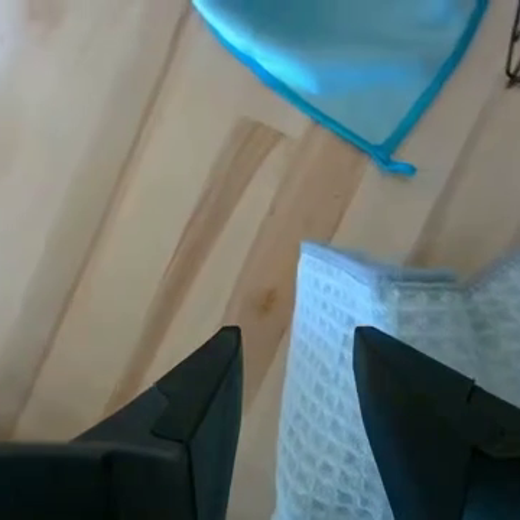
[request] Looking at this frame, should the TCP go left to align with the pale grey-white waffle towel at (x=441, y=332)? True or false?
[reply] False.
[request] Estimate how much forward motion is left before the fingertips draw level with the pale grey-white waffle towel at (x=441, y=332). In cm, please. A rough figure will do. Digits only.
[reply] 2
